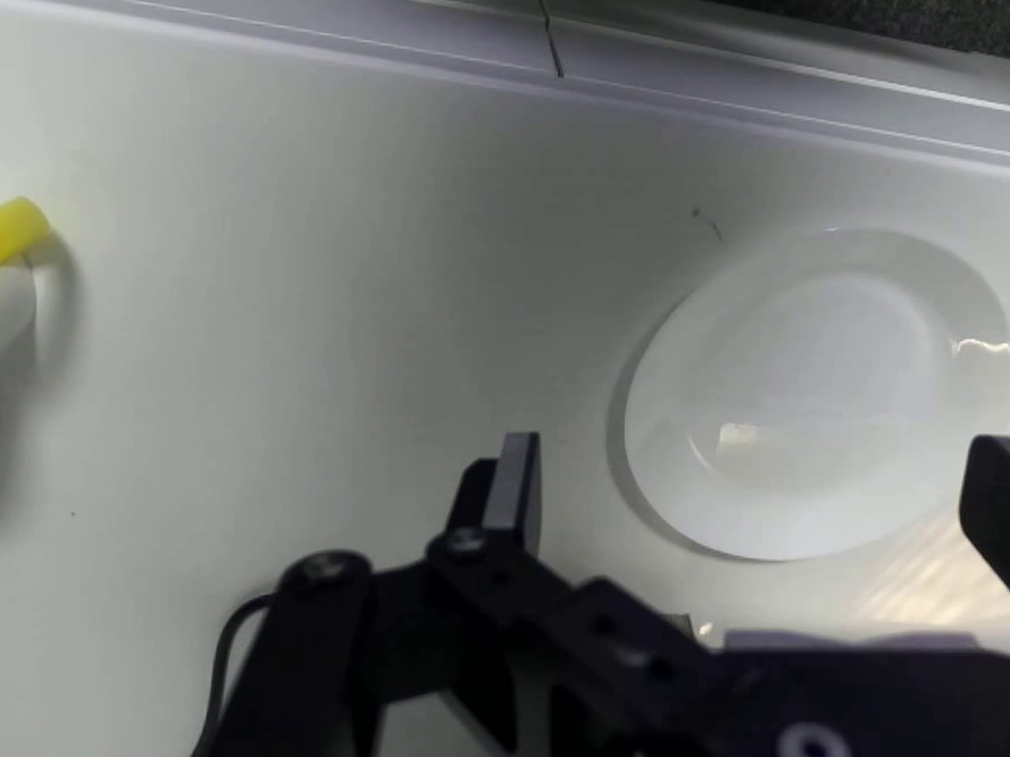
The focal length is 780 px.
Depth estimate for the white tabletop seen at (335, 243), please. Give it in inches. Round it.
13 in
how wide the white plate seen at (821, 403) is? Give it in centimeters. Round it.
20 cm
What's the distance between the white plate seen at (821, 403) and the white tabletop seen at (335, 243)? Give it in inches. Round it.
10 in
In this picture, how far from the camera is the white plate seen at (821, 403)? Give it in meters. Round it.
0.39 m
